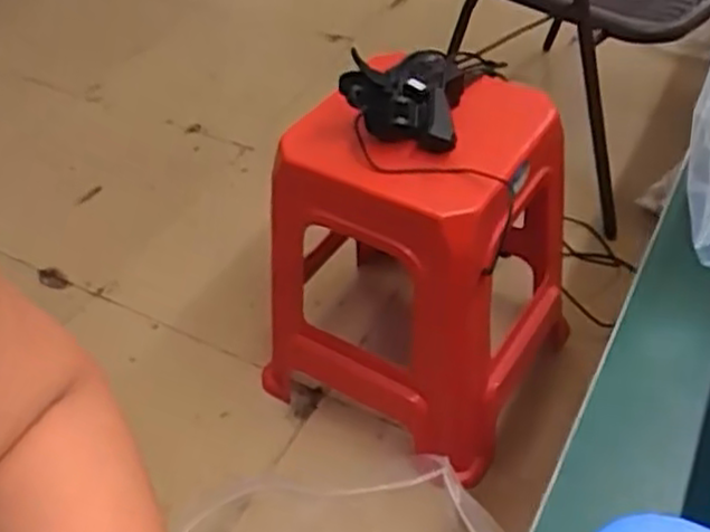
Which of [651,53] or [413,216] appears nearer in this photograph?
[413,216]

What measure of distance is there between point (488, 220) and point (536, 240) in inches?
16.34

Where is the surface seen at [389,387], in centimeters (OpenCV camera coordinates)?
(4.9, 17.1, 113.7)

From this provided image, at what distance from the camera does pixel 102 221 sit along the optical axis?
6.329 feet

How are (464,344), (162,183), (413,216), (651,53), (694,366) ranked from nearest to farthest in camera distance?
(694,366)
(413,216)
(464,344)
(162,183)
(651,53)

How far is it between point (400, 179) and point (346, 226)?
0.306ft

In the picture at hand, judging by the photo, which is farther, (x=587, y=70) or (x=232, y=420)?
(x=587, y=70)

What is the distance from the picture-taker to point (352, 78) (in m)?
0.957

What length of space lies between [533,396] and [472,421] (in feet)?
1.159

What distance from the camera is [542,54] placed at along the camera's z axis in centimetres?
218.3

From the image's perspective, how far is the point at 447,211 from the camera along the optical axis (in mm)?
934

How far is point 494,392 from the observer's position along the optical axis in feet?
3.677

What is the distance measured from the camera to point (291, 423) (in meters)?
1.298

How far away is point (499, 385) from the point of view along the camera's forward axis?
1.116m

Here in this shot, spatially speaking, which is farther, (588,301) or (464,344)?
(588,301)

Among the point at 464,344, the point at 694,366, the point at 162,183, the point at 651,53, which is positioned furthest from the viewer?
the point at 651,53

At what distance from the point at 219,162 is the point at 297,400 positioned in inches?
27.37

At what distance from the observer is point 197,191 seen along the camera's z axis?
1853 mm

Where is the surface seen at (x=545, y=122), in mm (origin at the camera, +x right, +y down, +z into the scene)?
(247, -187, 1055)

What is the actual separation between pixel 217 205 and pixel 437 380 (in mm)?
885

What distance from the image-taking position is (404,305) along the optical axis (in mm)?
1490

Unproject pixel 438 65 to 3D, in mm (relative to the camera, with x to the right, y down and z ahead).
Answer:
(108, -259, 1043)

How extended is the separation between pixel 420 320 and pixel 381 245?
12.4 centimetres
